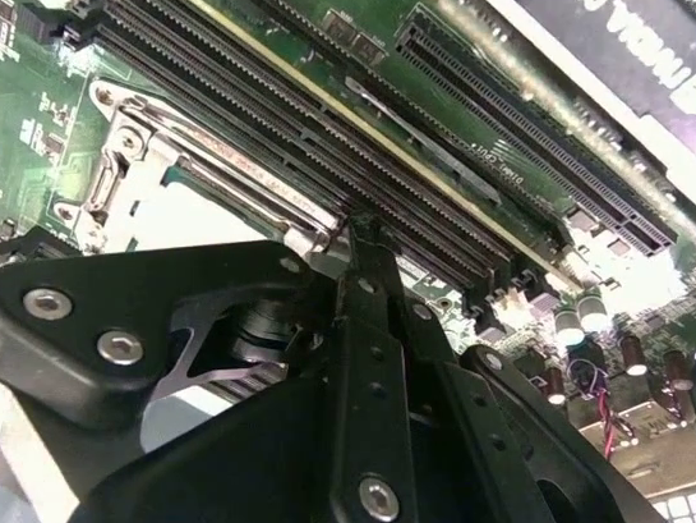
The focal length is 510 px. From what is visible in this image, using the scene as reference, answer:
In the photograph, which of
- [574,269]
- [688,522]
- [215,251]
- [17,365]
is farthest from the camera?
[688,522]

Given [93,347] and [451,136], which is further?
[451,136]

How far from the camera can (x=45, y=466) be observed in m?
0.062

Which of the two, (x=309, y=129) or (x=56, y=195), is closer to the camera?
(x=309, y=129)

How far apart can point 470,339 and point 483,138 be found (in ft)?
0.256

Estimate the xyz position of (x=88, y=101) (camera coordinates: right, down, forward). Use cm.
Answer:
(-7.8, -4.8, 15.0)

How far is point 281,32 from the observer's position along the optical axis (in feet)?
0.381

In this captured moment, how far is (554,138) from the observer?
0.123 meters

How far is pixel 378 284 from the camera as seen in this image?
0.120m

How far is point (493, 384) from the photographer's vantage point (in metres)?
0.108

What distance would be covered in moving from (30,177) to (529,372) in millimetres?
190

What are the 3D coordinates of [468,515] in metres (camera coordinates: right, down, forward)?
(0.017, 0.037, 0.073)

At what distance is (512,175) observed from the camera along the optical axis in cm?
14.2

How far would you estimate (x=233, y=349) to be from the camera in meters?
0.105

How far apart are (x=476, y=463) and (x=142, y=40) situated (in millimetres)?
128

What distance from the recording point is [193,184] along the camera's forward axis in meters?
0.155

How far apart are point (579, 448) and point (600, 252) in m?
0.073

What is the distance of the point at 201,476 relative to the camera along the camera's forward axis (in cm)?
6.0

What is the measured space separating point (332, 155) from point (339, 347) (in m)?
0.072

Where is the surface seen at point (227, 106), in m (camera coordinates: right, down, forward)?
(-0.033, -0.043, 0.140)

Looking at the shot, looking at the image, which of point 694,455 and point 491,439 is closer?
point 491,439

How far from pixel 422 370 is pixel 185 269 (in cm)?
5.0

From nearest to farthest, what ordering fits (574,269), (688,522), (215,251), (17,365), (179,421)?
(17,365)
(215,251)
(574,269)
(688,522)
(179,421)
